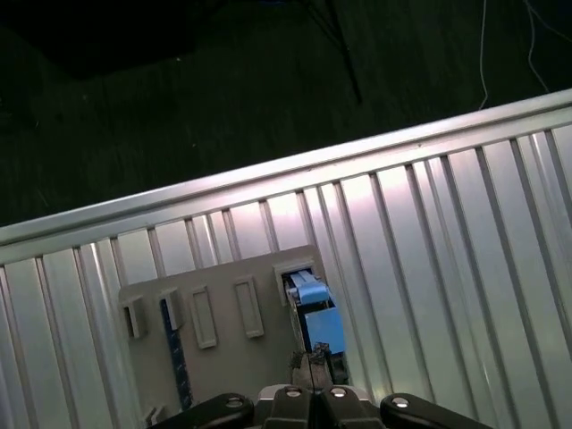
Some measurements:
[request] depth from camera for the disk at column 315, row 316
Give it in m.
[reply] The camera is 0.210 meters from the disk at column 315, row 316.
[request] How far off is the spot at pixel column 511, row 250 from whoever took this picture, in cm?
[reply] Maybe 37.2 centimeters.
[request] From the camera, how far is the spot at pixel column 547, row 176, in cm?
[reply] Depth: 37.7 centimeters.
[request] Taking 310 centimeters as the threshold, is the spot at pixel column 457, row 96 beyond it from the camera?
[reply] No
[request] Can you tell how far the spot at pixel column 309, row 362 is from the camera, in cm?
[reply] Somewhere near 20.3 centimeters.
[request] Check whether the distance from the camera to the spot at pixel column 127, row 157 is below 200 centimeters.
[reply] Yes
